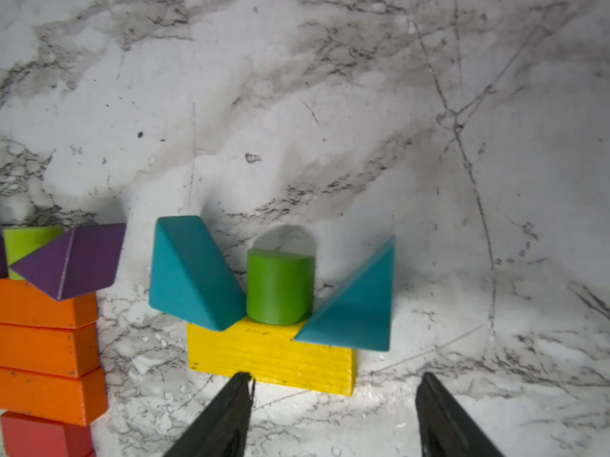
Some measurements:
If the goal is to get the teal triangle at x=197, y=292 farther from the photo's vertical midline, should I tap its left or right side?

Right.

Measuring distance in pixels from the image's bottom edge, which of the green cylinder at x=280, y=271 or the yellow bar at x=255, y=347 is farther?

The green cylinder.

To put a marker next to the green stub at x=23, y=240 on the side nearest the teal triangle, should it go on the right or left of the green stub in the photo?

Right.

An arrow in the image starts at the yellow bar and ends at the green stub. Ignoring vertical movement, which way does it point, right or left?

Left.

